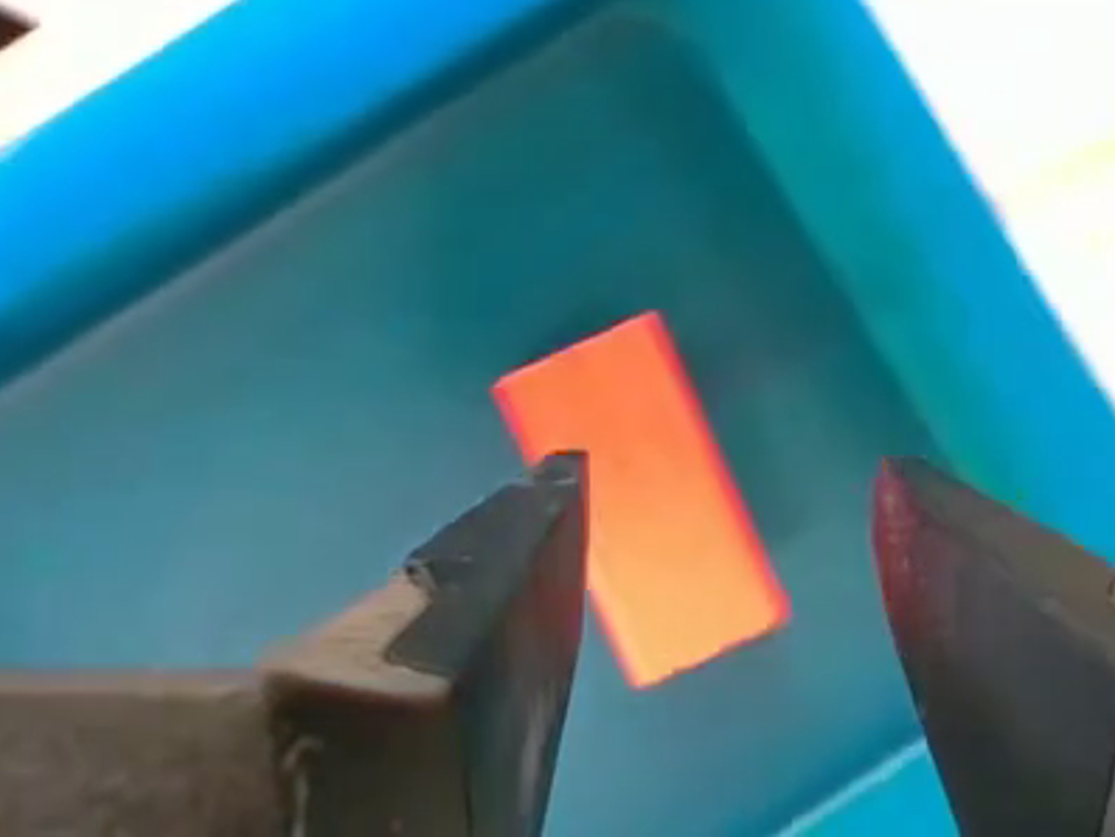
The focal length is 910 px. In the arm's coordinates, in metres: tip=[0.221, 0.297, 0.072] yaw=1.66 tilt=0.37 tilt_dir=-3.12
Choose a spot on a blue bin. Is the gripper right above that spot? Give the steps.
Blue bin: pixel (549, 122)
Going straight down, the gripper lands at: (717, 458)
Gap right in the image: about -0.032 m
Gap up in the image: about 0.066 m
Image right, in the arm's axes = (cos(yaw), sin(yaw)) = (cos(1.66), sin(1.66)) = (-0.089, 0.996)
Image up, in the arm's axes = (-sin(yaw), cos(yaw)) = (-0.996, -0.089)
Move = gap right * image right + gap up * image up = -0.032 * (-0.089, 0.996) + 0.066 * (-0.996, -0.089) = (-0.063, -0.038) m
Target = tip + move = (0.221, 0.297) + (-0.063, -0.038) = (0.158, 0.259) m
Length of the move = sqrt((-0.063)^2 + (-0.038)^2) = 0.074 m
Lined up (within 0.02 m)? 0.074 >= 0.02, so no
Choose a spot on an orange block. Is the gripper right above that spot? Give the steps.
Orange block: pixel (686, 585)
Going straight down, the gripper lands at: (717, 458)
Gap right in the image: about -0.006 m
Gap up in the image: about -0.023 m
Image right, in the arm's axes = (cos(yaw), sin(yaw)) = (cos(1.66), sin(1.66)) = (-0.089, 0.996)
Image up, in the arm's axes = (-sin(yaw), cos(yaw)) = (-0.996, -0.089)
Move = gap right * image right + gap up * image up = -0.006 * (-0.089, 0.996) + (-0.023) * (-0.996, -0.089) = (0.023, -0.004) m
Target = tip + move = (0.221, 0.297) + (0.023, -0.004) = (0.244, 0.293) m
Length of the move = sqrt(0.023^2 + (-0.004)^2) = 0.023 m
Lined up (within 0.02 m)? 0.023 >= 0.02, so no
